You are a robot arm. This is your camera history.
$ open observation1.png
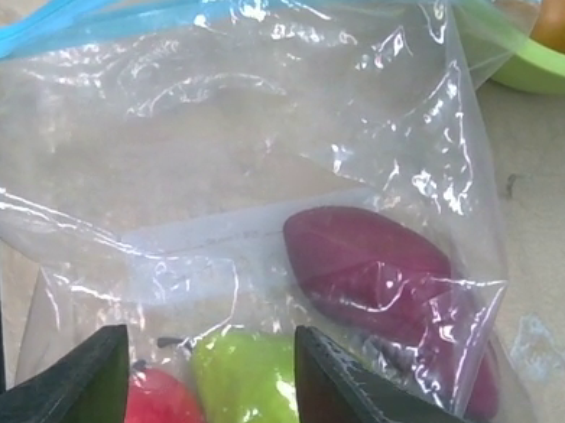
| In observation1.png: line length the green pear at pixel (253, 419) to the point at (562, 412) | 5.8 inches |
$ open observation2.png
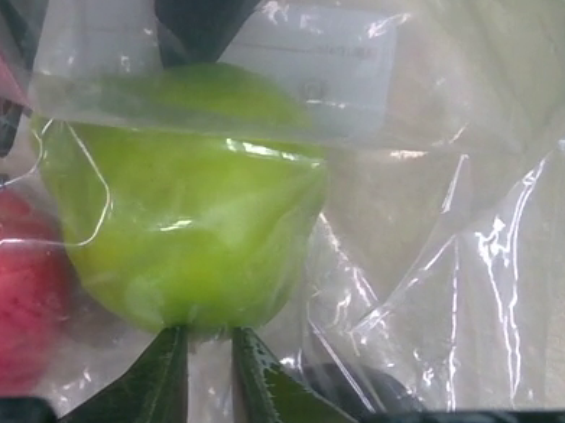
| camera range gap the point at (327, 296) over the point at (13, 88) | 3.2 inches |
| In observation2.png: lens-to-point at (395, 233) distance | 8.0 inches |
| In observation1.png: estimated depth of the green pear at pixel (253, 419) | 9.4 inches |
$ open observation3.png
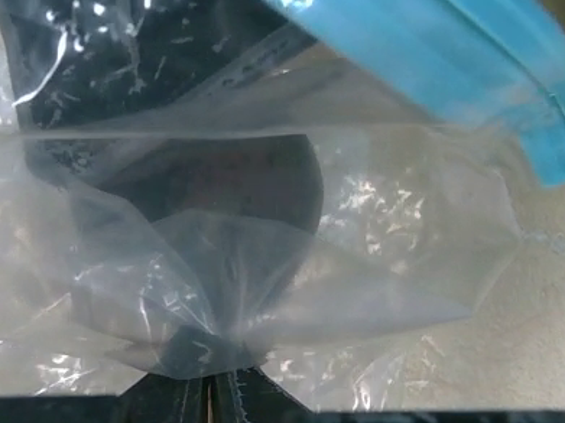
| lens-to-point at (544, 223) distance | 8.4 inches |
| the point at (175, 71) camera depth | 3.4 inches |
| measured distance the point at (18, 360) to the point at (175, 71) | 5.8 inches |
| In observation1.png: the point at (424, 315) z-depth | 9.3 inches |
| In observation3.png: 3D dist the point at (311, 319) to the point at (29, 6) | 5.4 inches |
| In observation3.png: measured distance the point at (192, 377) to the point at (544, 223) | 5.9 inches |
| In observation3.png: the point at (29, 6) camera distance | 3.3 inches |
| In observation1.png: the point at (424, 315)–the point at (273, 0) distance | 5.1 inches |
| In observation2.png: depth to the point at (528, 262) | 8.1 inches |
